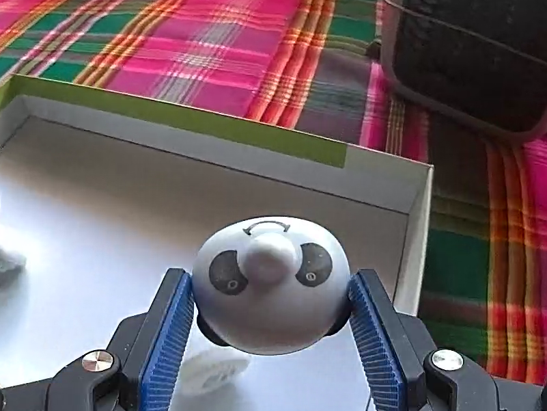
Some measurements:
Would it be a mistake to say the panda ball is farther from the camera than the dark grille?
yes

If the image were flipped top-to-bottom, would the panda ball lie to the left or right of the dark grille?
left

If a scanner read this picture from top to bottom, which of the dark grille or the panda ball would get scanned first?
the dark grille

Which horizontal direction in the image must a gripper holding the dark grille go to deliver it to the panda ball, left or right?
left

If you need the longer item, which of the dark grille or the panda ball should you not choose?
the panda ball

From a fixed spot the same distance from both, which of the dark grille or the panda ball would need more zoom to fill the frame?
the panda ball

